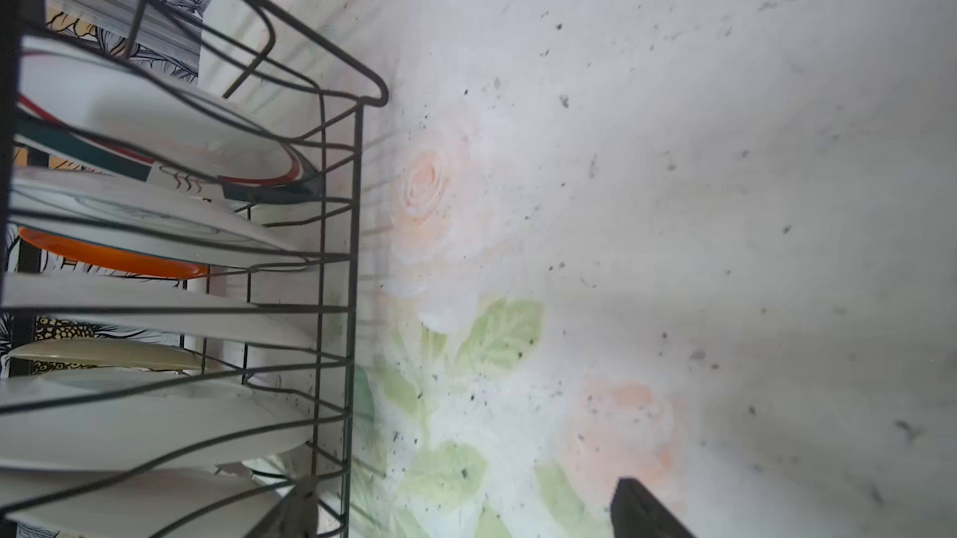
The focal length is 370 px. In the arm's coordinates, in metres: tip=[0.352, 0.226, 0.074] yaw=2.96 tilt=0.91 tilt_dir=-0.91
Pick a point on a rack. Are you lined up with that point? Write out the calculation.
Rack: pixel (326, 370)
Where the gripper would land if it went straight down: (575, 442)
Gap right in the picture ≈ -0.186 m
Gap up in the picture ≈ 0.010 m
Picture right, in the arm's axes = (cos(yaw), sin(yaw)) = (cos(2.96), sin(2.96)) = (-0.984, 0.181)
Picture up, in the arm's axes = (-sin(yaw), cos(yaw)) = (-0.181, -0.984)
Move = gap right · picture right + gap up · picture up = -0.186 · (-0.984, 0.181) + 0.010 · (-0.181, -0.984) = (0.181, -0.044) m
New position = tip + move = (0.352, 0.226) + (0.181, -0.044) = (0.533, 0.182) m
Distance to move = √(0.181² + (-0.044)²) = 0.186 m
Lined up (within 0.02 m)? 0.186 ≥ 0.02, so no
